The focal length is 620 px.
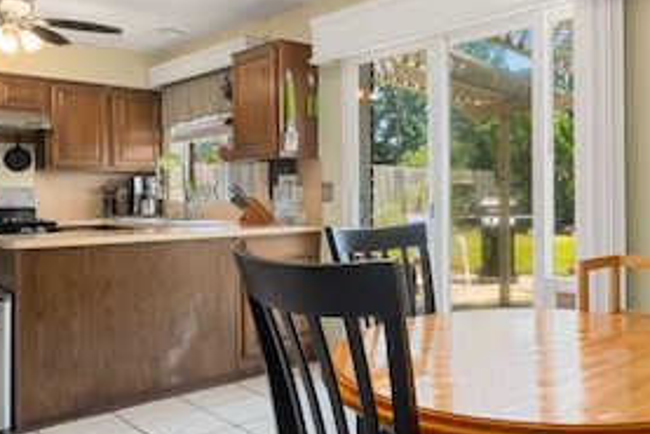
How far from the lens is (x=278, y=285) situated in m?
1.09

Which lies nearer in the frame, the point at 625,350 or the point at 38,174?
the point at 625,350

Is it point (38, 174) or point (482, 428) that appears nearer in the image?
point (482, 428)

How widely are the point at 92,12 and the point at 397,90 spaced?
259cm

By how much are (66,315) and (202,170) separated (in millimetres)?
2975

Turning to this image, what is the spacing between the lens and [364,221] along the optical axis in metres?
4.24

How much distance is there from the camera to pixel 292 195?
4.70 m

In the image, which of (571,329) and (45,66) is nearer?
(571,329)

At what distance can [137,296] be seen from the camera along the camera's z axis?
364 centimetres

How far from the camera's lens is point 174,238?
3.78 metres

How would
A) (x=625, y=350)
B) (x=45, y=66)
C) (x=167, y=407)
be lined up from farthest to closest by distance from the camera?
(x=45, y=66) → (x=167, y=407) → (x=625, y=350)

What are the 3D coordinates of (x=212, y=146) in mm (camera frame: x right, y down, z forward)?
(-1017, -689, 6119)

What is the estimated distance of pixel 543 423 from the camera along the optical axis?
3.32ft

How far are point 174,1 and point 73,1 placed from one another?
713 millimetres

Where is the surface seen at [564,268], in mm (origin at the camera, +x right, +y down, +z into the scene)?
(1218, 257, 2970)

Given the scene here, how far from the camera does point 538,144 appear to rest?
10.0 feet

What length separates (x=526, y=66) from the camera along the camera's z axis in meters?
3.13

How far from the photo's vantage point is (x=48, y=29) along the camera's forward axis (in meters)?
4.33

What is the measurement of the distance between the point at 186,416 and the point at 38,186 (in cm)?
366

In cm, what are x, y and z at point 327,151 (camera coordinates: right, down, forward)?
(5, -48, 448)

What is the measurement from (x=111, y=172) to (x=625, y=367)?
597 cm

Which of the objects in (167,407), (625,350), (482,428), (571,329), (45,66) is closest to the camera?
(482,428)

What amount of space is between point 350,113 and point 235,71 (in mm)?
1135
